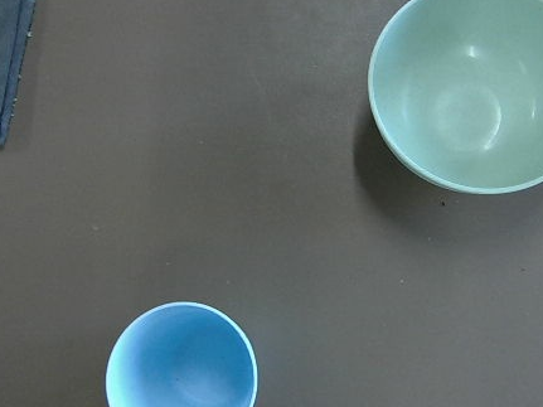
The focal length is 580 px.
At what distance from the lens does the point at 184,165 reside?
40.5 centimetres

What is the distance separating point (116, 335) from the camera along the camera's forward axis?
38.8cm

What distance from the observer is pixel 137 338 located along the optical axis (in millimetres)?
320

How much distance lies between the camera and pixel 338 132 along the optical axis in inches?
15.77

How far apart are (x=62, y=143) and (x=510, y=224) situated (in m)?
0.312

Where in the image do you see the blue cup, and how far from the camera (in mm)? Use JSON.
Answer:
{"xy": [180, 381], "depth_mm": 376}

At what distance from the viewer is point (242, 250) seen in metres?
0.391

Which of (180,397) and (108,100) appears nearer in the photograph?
(180,397)

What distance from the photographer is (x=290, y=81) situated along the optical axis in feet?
1.346

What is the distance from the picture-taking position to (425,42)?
0.377 meters

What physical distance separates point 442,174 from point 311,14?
0.152m

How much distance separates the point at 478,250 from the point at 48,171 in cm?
29.8

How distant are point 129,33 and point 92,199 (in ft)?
0.410

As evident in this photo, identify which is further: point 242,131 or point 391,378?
point 242,131

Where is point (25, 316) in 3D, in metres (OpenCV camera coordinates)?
(-0.164, 0.076, 0.395)

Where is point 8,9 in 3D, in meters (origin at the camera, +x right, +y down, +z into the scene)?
(-0.191, -0.141, 0.425)

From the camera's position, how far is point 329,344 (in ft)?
1.232

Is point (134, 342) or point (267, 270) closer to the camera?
point (134, 342)
